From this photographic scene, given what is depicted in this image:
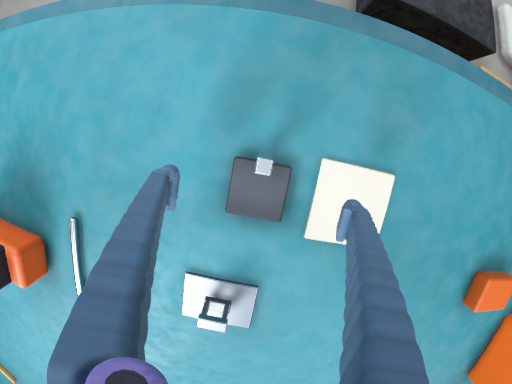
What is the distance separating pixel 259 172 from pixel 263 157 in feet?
0.052

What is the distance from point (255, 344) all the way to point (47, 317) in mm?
520

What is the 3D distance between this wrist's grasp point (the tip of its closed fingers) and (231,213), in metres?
0.072

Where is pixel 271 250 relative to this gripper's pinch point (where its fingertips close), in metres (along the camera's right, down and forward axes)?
(0.019, 0.078, 0.084)

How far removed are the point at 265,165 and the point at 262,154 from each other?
0.060 metres

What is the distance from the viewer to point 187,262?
0.396 m

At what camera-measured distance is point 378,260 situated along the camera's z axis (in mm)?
138

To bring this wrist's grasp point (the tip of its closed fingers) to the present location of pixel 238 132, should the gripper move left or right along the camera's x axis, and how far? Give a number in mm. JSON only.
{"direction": "left", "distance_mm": 29}

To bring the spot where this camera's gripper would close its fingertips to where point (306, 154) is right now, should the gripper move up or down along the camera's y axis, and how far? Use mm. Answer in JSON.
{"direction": "up", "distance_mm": 63}

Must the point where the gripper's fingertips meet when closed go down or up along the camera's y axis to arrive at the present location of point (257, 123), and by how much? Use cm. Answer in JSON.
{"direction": "up", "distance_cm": 10.5}

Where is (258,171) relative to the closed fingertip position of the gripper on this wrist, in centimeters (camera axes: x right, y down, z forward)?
(-0.2, -3.0, -5.7)

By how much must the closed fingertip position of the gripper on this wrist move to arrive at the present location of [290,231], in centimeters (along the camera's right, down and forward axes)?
(4.7, 4.8, 7.7)

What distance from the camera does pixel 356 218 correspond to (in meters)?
0.236

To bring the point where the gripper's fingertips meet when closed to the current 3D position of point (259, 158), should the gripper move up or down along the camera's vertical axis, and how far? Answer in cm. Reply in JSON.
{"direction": "up", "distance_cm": 4.2}

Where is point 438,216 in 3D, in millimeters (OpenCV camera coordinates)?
(312, 42, 369)

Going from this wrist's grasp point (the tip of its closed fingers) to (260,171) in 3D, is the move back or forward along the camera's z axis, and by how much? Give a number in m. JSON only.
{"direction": "back", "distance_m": 0.057}

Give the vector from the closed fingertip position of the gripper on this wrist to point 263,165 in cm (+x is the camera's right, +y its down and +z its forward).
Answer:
(0.3, -3.5, -5.8)

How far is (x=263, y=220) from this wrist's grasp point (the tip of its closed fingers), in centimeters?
8.2

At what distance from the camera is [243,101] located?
34.6 centimetres

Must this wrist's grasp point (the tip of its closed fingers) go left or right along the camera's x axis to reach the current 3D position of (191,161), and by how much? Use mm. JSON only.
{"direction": "left", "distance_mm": 97}
